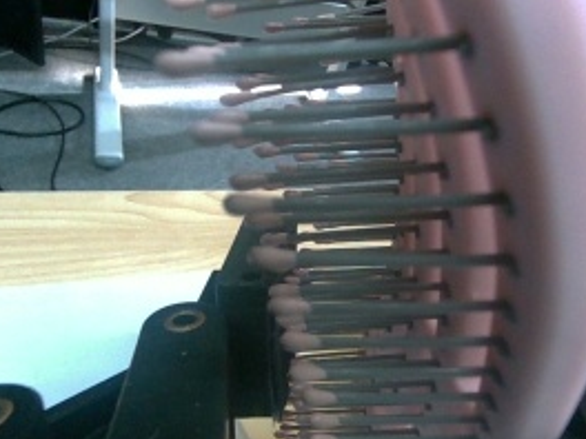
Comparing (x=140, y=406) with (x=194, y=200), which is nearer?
(x=140, y=406)

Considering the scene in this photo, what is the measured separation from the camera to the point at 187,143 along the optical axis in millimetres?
1447

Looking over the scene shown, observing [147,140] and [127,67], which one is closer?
[147,140]

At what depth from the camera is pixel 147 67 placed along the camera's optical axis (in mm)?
1710

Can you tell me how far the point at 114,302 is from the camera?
0.812 feet

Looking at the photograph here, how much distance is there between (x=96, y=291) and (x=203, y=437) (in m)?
0.216

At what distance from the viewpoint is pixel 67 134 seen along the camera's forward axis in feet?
4.412

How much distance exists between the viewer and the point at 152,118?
1.497 m

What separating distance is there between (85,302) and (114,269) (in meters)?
0.044

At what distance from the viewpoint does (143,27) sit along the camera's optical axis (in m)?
1.837

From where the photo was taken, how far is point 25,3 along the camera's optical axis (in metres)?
1.283

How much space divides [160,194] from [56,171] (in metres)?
1.013

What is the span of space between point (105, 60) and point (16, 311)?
1.372 metres

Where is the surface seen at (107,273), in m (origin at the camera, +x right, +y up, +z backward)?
(-0.106, -0.031, -0.283)

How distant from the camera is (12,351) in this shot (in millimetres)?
215

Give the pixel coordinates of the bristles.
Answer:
(374, 251)

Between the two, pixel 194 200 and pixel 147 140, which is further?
pixel 147 140

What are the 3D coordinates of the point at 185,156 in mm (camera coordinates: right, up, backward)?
(-305, 180, -1404)
